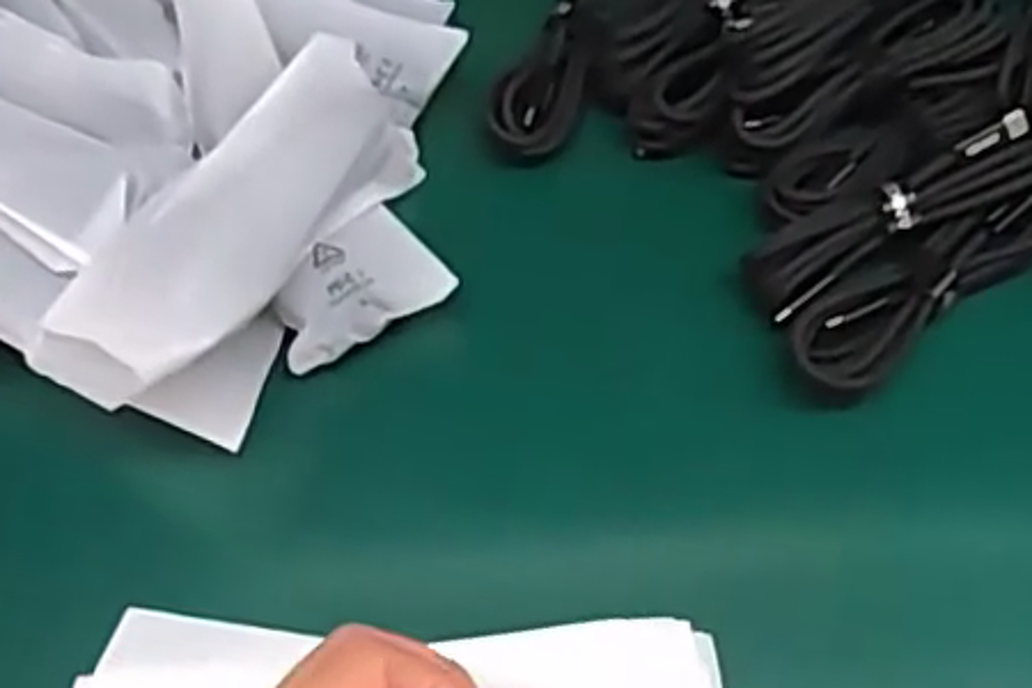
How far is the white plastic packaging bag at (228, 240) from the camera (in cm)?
41.2
